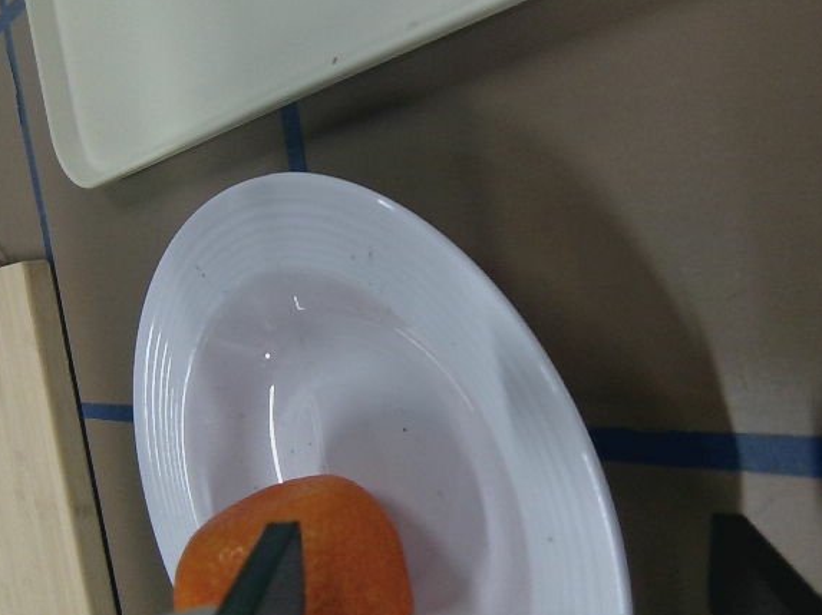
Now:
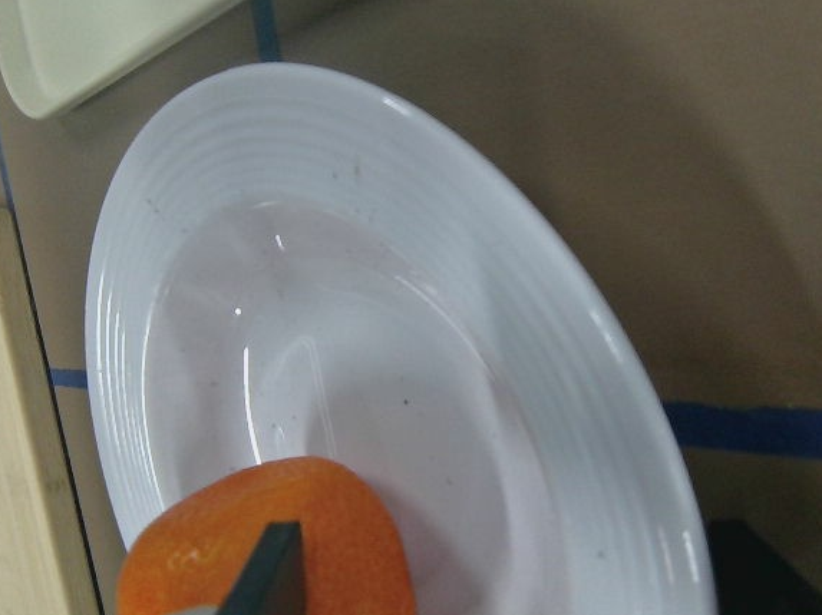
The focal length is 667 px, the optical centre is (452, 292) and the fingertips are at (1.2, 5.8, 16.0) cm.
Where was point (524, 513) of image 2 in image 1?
[498, 517]
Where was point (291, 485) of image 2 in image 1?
[314, 496]
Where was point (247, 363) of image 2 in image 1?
[272, 398]
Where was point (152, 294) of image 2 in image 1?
[195, 341]
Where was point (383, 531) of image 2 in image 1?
[386, 533]
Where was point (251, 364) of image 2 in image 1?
[275, 400]
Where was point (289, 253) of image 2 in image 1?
[309, 310]
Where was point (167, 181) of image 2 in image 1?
[213, 253]
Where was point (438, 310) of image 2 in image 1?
[430, 357]
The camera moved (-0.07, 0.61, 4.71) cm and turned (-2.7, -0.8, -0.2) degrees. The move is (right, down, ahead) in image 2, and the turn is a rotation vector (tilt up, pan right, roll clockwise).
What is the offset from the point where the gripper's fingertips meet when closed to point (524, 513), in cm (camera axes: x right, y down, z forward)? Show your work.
Match in image 1: (498, 517)
Lens distortion: small
Without the rotation = (498, 517) rotated by (2.7, 0.8, 0.2) degrees = (506, 483)
Disparity in y = 483 - 513 = -30 px
Pixels from centre = 483 - 292 = 191 px
Depth = (focal length · move down - pixels from centre · move ahead) / disparity = (667 · 0.61 - 191 · 4.71) / (-30) = (406.87 - 899.61) / (-30) = -492.74 / (-30) = 16.4 cm
Right of the camera = (x - centre x) · depth / focal length = (524 - 452) · 16.4 / 667 = 1.8 cm
Down from the camera = (y - centre y) · depth / focal length = (513 - 292) · 16.4 / 667 = 5.4 cm
From the fingertips = (right, down, depth) - fingertips = (1.8, 5.4, 16.4) - (1.2, 5.8, 16.0) = (0.6, -0.4, 0.4) cm
Would closing now pinch that exact spot? yes
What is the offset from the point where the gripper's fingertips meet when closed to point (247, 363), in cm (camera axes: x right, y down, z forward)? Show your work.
Match in image 1: (272, 398)
Lens distortion: small
Without the rotation = (272, 398) rotated by (2.7, 0.8, 0.2) degrees = (283, 365)
Disparity in x = 283 - 247 = 36 px
Pixels from centre = 283 - 452 = -169 px
Depth = (focal length · move right - pixels from centre · move ahead) / disparity = (667 · (-0.07) - (-169) · 4.71) / 36 = (-46.69 - (-795.99)) / 36 = 749.3 / 36 = 20.8 cm
Right of the camera = (x - centre x) · depth / focal length = (247 - 452) · 20.8 / 667 = -6.4 cm
Down from the camera = (y - centre y) · depth / focal length = (363 - 292) · 20.8 / 667 = 2.2 cm
From the fingertips = (right, down, depth) - fingertips = (-6.4, 2.2, 20.8) - (1.2, 5.8, 16.0) = (-7.6, -3.6, 4.8) cm
Would closing now pinch that exact spot? no
